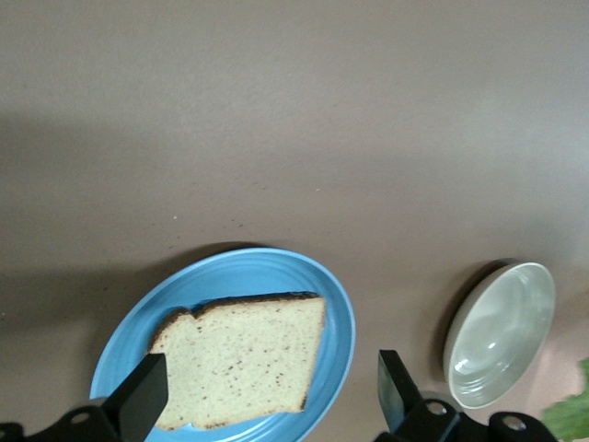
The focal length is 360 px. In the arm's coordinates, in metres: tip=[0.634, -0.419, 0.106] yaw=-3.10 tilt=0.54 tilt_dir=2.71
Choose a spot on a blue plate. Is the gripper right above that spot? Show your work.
Blue plate: at (259, 271)
Going straight down, the gripper lands at: (215, 275)
Gap right in the image: about 0.033 m
Gap up in the image: about -0.006 m
Image right, in the arm's axes = (cos(yaw), sin(yaw)) = (cos(-3.10), sin(-3.10)) = (-0.999, -0.042)
Image up, in the arm's axes = (-sin(yaw), cos(yaw)) = (0.042, -0.999)
Move = gap right * image right + gap up * image up = 0.033 * (-0.999, -0.042) + (-0.006) * (0.042, -0.999) = (-0.033, 0.005) m
Target = tip + move = (0.634, -0.419) + (-0.033, 0.005) = (0.601, -0.414) m
Length of the move = sqrt((-0.033)^2 + 0.005^2) = 0.033 m
Lined up (within 0.02 m)? 0.033 >= 0.02, so no
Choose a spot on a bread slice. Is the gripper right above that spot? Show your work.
Bread slice: at (244, 360)
Going straight down, the gripper lands at: (215, 275)
Gap right in the image: about 0.011 m
Gap up in the image: about -0.068 m
Image right, in the arm's axes = (cos(yaw), sin(yaw)) = (cos(-3.10), sin(-3.10)) = (-0.999, -0.042)
Image up, in the arm's axes = (-sin(yaw), cos(yaw)) = (0.042, -0.999)
Move = gap right * image right + gap up * image up = 0.011 * (-0.999, -0.042) + (-0.068) * (0.042, -0.999) = (-0.014, 0.067) m
Target = tip + move = (0.634, -0.419) + (-0.014, 0.067) = (0.620, -0.352) m
Length of the move = sqrt((-0.014)^2 + 0.067^2) = 0.068 m
Lined up (within 0.02 m)? 0.068 >= 0.02, so no
